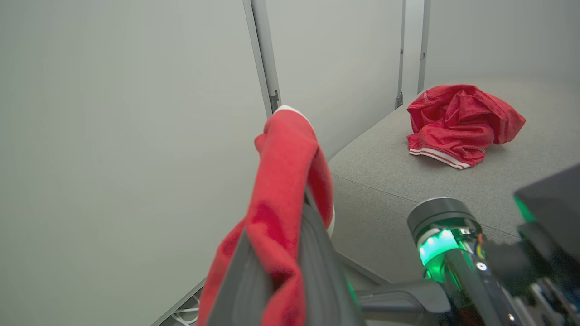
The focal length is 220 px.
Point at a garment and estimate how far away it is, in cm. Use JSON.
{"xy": [464, 120], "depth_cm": 42.5}
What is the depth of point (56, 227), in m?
0.374
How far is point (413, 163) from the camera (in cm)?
46.4
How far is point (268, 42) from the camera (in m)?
0.640
